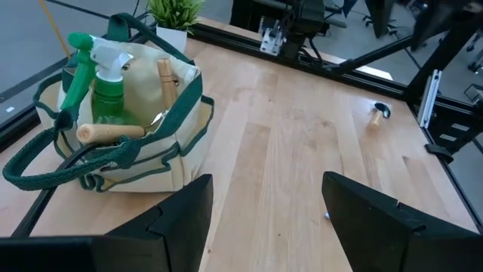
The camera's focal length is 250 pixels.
> Straight-line distance, gripper fingertips to the green spray bottle located at 103,57?
[a] 48 inches
[b] 9 inches
[c] 15 inches
[d] 27 inches
b
